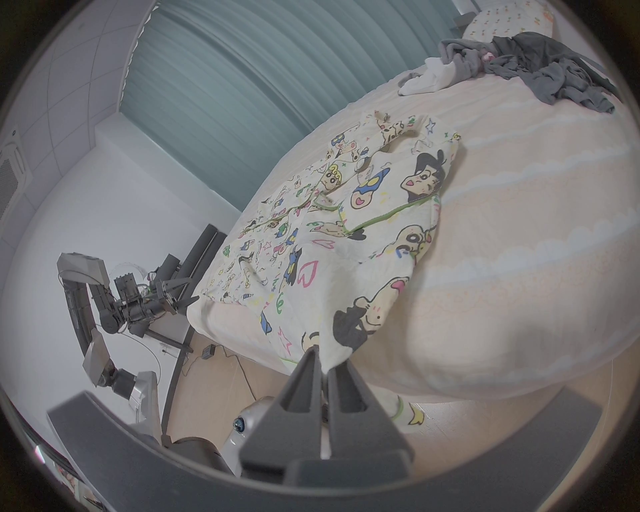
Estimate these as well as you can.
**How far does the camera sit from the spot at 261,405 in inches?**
13.5in

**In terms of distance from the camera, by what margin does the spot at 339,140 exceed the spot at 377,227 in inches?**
9.2in

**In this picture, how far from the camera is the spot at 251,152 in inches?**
65.9in

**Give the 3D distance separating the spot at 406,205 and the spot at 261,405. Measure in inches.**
20.6in

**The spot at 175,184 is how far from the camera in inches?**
69.9in

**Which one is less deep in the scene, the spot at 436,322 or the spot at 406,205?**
The spot at 436,322

